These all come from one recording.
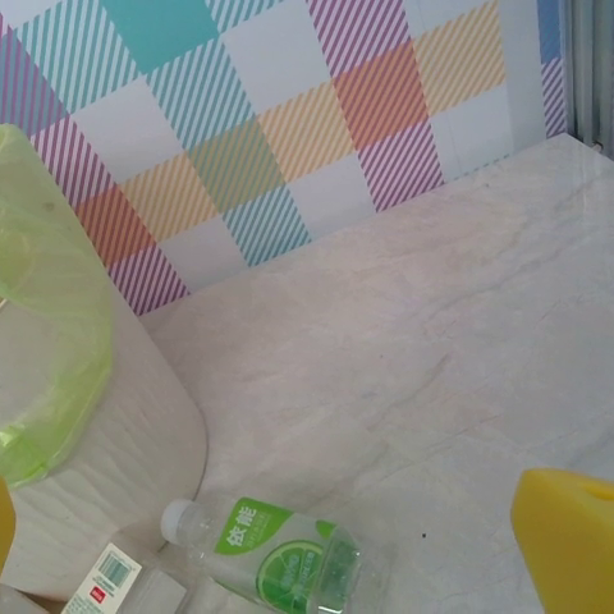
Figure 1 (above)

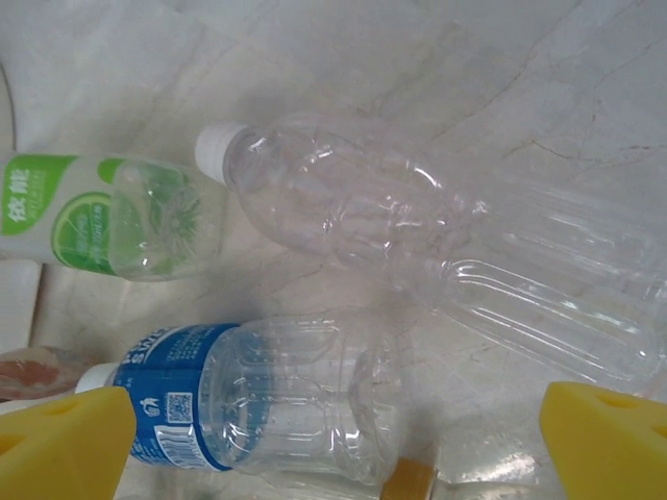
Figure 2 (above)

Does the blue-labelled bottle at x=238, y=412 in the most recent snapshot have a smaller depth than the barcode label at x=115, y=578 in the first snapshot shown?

yep

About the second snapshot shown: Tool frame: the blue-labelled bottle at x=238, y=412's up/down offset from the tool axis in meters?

0.073 down

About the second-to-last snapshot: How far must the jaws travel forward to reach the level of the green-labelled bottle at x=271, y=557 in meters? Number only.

0.138

